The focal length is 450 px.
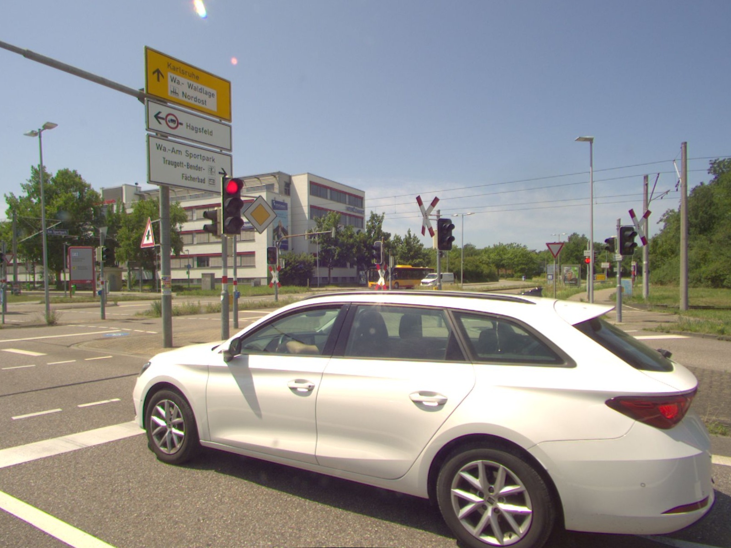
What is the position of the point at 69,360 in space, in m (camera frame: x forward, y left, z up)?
(8.71, 5.97, -1.67)

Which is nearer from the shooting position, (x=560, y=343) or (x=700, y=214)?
(x=560, y=343)

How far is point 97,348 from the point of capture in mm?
10286

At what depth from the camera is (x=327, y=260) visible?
60655 millimetres

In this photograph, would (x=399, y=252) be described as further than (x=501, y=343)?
Yes

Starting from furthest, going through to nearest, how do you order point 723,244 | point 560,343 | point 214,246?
point 214,246, point 723,244, point 560,343

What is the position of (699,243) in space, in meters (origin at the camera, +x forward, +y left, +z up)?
(41.11, -29.30, 2.58)

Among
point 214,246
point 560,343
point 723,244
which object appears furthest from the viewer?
point 214,246

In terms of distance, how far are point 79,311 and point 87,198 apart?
1720 inches

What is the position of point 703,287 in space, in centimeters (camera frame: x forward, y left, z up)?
(3663, -2647, -99)

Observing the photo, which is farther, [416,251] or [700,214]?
[416,251]

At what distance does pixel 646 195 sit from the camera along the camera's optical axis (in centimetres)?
2837

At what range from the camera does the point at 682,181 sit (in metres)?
20.3

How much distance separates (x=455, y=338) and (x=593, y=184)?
1846 cm

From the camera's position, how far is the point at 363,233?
6674cm

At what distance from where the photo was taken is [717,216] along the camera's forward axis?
144 ft

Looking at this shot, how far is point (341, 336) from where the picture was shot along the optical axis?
3.06 meters

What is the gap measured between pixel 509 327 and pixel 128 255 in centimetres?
5160

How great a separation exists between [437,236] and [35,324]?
580 inches

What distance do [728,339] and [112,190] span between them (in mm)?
77652

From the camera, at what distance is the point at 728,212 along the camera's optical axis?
42898mm

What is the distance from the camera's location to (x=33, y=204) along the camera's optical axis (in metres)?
53.0

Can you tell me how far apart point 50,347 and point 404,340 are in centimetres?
1042
